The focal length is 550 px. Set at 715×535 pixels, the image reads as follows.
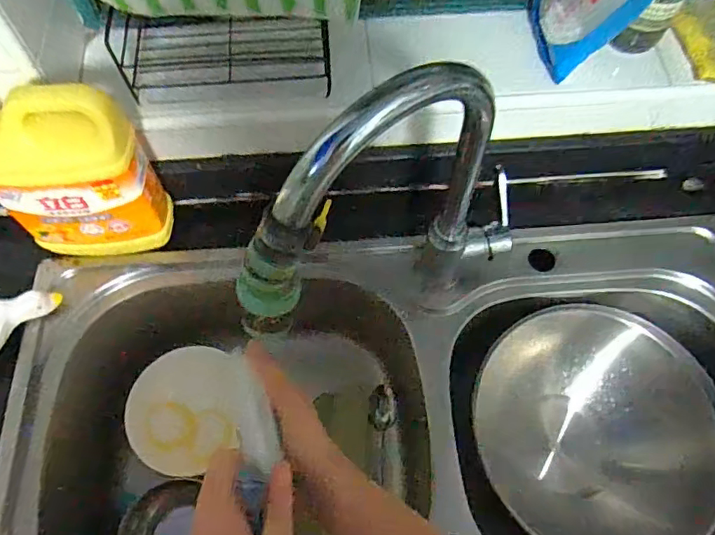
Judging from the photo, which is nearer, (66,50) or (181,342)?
(66,50)

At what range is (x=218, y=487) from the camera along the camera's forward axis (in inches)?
13.49

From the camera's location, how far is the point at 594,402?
2.313ft

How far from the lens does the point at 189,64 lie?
1.866ft

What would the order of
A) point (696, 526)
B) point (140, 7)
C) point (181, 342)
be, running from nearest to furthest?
point (140, 7) < point (696, 526) < point (181, 342)

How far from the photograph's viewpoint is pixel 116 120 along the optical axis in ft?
1.565

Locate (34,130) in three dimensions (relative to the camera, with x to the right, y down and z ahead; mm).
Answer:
(-280, -119, 473)

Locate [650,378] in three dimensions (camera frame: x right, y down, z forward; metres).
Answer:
(0.355, 0.134, 0.660)

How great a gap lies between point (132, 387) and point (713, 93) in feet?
2.474

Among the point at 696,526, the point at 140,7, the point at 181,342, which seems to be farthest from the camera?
the point at 181,342

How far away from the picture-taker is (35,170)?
499 millimetres

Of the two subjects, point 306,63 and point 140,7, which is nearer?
point 140,7

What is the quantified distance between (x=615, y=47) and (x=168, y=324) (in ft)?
2.026

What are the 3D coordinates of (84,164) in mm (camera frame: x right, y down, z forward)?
(-248, -94, 496)

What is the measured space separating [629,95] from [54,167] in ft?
2.018

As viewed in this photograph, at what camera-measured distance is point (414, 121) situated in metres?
0.618

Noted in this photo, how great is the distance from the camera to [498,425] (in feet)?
2.176

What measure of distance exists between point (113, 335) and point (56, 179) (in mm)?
199

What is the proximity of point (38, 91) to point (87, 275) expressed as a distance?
0.232 meters

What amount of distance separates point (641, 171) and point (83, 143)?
0.645 meters

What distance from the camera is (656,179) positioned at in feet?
2.296

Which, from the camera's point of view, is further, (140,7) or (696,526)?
(696,526)

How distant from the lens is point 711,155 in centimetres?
68.3
